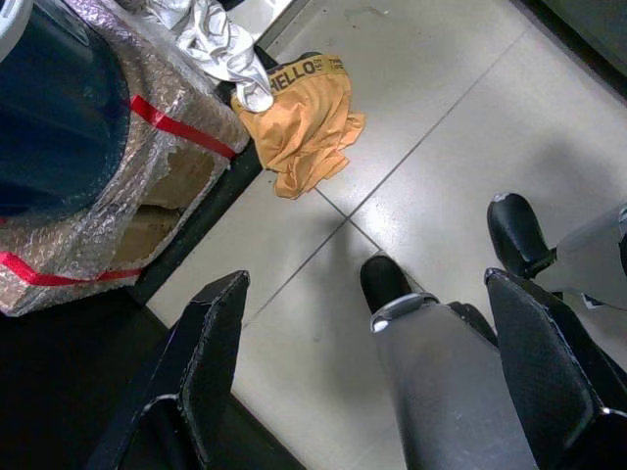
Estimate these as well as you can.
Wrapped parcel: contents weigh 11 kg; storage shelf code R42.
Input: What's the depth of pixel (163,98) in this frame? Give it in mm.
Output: 394
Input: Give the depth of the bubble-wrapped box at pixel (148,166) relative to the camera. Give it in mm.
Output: 414
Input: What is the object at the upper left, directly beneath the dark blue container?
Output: A box wrapped in bubble wrap
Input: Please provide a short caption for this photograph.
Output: Orange fabric lying beside a wrapped box
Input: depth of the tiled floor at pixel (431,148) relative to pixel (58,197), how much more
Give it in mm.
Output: 257
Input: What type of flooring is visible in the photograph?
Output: Pale tiled floor
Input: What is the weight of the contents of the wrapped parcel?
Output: 11 kg
